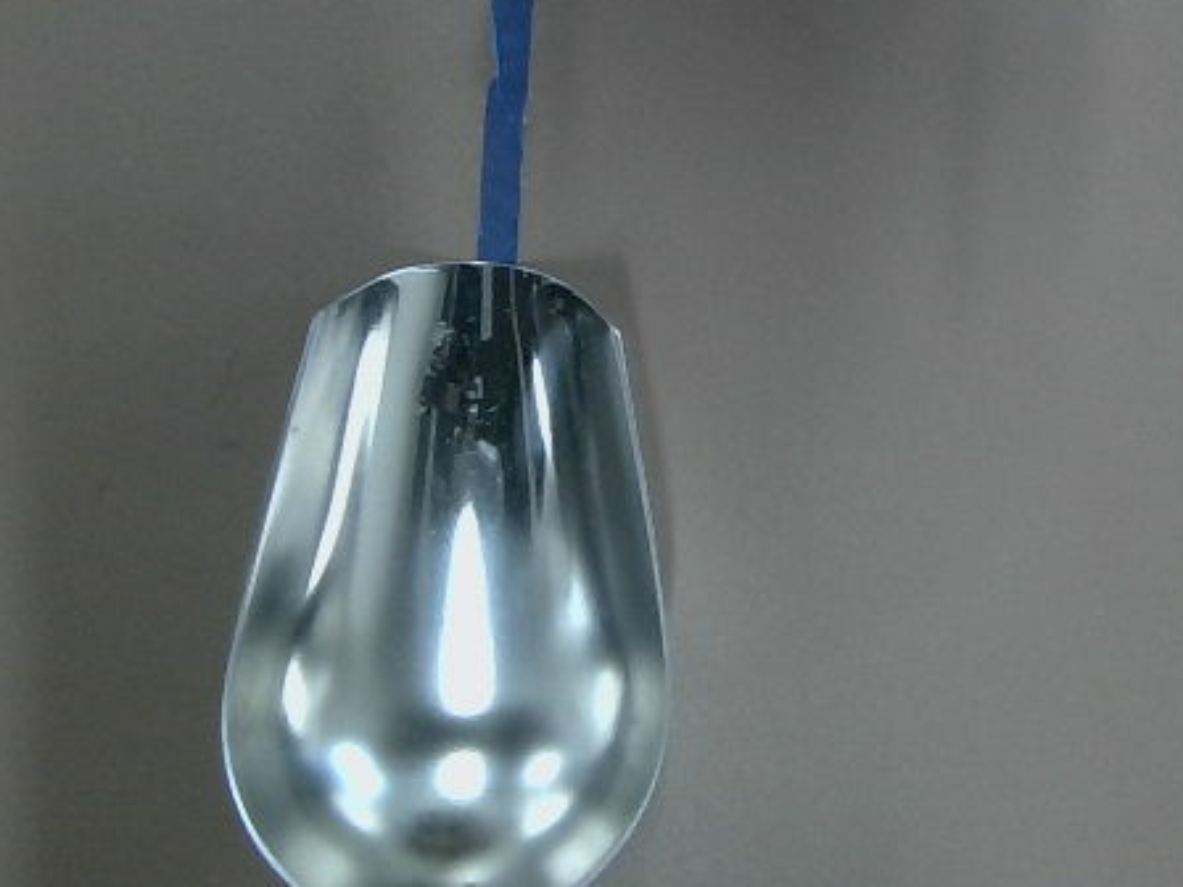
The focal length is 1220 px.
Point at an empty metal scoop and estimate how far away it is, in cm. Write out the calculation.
Pixel: (442, 611)
Opposite edges: (244, 601), (661, 601)
Size in pixels = 661 - 244 = 417 px
Physical size ≈ 9.6 cm
Depth = focal length × physical size / size in pixels = 1220 × 9.6 / 417 = 28.1 cm
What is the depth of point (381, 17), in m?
0.295
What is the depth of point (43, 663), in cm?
30.2
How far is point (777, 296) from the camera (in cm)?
30.7
